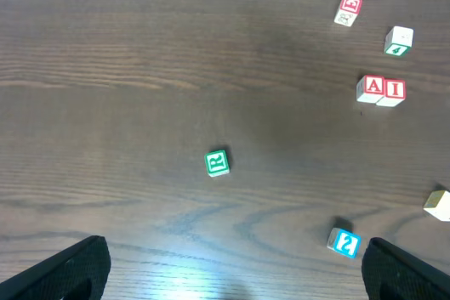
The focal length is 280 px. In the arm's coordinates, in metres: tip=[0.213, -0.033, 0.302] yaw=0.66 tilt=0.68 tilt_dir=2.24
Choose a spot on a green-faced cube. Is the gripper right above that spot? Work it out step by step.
Green-faced cube: at (217, 164)
Where the gripper would land: (235, 224)
Error right in the picture ≈ -0.025 m
Error up in the picture ≈ 0.082 m
Picture right, in the arm's axes = (cos(yaw), sin(yaw)) = (cos(0.66), sin(0.66)) = (0.790, 0.613)
Picture up, in the arm's axes = (-sin(yaw), cos(yaw)) = (-0.613, 0.790)
Move = error right · picture right + error up · picture up = -0.025 · (0.790, 0.613) + 0.082 · (-0.613, 0.790) = (-0.070, 0.049) m
Goal = tip + move = (0.213, -0.033) + (-0.070, 0.049) = (0.143, 0.016) m
Distance to move = √((-0.070)² + 0.049²) = 0.085 m
Lined up (within 0.02 m)? 0.085 ≥ 0.02, so no
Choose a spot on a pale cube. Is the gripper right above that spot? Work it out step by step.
Pale cube: at (370, 86)
Where the gripper would land: (235, 224)
Error right in the picture ≈ 0.199 m
Error up in the picture ≈ 0.199 m
Picture right, in the arm's axes = (cos(yaw), sin(yaw)) = (cos(0.66), sin(0.66)) = (0.790, 0.613)
Picture up, in the arm's axes = (-sin(yaw), cos(yaw)) = (-0.613, 0.790)
Move = error right · picture right + error up · picture up = 0.199 · (0.790, 0.613) + 0.199 · (-0.613, 0.790) = (0.035, 0.279) m
Goal = tip + move = (0.213, -0.033) + (0.035, 0.279) = (0.248, 0.246) m
Distance to move = √(0.035² + 0.279²) = 0.281 m
Lined up (within 0.02 m)? 0.281 ≥ 0.02, so no
